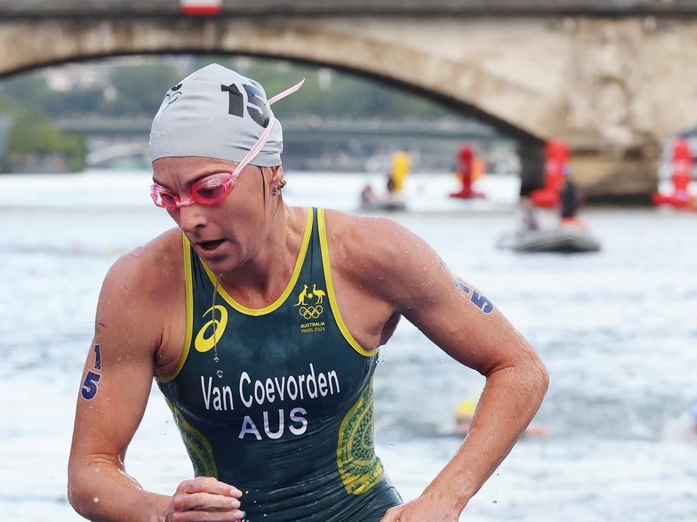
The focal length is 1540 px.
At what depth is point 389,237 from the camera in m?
3.58

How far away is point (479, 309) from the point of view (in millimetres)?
3625

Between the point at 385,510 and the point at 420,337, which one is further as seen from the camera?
the point at 420,337

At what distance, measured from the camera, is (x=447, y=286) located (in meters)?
3.60

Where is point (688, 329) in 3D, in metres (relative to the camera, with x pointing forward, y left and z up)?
(18.45, -4.07, -0.82)

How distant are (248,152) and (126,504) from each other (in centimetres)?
81

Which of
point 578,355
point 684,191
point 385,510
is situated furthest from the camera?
point 684,191

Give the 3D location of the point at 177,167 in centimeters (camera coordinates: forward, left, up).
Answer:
(329, 37, 20)

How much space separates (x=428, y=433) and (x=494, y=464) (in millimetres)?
7444

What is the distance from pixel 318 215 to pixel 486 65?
3936 cm

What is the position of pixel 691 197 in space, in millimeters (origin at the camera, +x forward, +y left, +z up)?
(45147, -10051, 1877)

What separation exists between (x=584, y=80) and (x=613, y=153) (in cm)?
221

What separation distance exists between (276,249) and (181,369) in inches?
13.9

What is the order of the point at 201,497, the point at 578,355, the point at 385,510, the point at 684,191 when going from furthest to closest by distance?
1. the point at 684,191
2. the point at 578,355
3. the point at 385,510
4. the point at 201,497

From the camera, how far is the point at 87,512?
340 centimetres

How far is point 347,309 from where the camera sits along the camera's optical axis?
11.8 feet

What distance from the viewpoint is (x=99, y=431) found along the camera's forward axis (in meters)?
3.45

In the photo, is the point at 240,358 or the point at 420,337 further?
the point at 420,337

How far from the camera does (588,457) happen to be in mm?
10096

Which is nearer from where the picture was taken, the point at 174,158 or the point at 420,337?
the point at 174,158

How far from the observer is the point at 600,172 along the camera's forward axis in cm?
4272

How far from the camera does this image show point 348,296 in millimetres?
3603

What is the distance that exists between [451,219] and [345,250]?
36542mm
